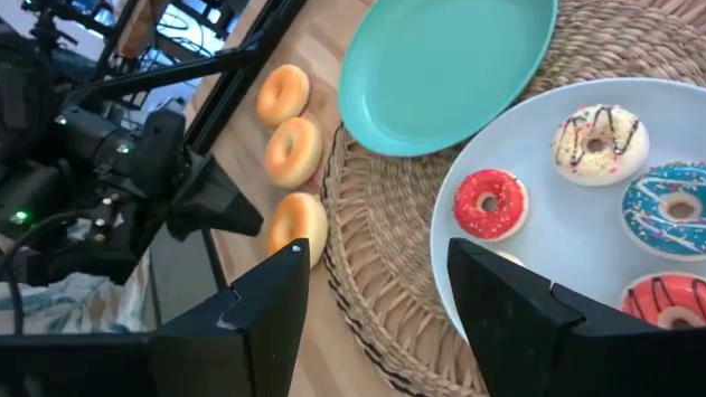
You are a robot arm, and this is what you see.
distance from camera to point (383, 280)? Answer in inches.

12.3 inches

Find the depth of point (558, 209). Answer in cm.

23.3 centimeters

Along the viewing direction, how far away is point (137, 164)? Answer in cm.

26.8 centimeters

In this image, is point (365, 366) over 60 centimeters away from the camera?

no

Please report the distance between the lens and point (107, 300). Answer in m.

2.526 meters

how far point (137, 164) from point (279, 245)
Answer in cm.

15.0 centimeters

